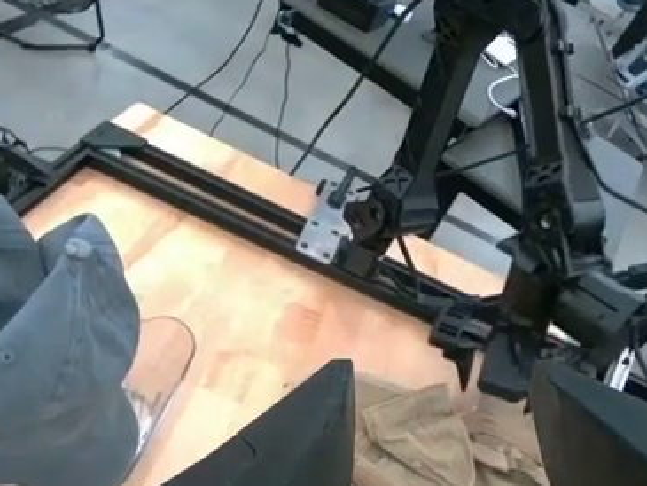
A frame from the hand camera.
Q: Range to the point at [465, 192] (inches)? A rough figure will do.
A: Close to 40 in.
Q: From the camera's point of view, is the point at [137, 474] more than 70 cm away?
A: no
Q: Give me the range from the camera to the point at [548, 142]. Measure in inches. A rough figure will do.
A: About 21 in.
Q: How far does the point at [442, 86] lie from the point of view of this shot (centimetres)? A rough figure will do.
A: Around 62 cm.
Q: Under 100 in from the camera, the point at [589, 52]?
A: no
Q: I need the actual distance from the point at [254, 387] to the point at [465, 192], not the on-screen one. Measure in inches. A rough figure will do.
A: It comes to 23 in.
